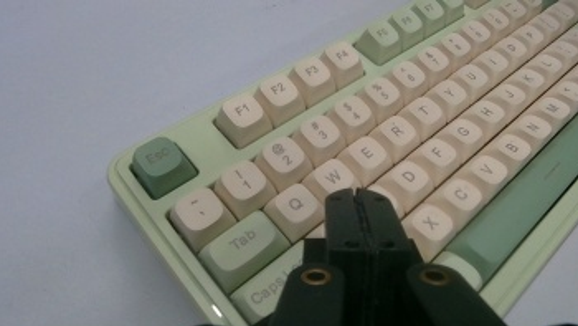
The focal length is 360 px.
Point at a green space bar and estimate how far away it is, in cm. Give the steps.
Pixel: (486, 242)
Edges: (521, 172), (553, 200)
Size in the image = √((553 − 521)² + (200 − 172)²) = 43 px
True size ≈ 1.7 cm
Distance from the camera = focal length × true size / size in the image = 360 × 1.7 / 43 = 14.2 cm
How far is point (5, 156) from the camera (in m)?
0.175
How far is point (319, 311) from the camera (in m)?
0.061
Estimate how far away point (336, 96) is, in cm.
16.7
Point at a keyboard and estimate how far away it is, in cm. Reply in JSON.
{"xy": [476, 110], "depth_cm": 16.5}
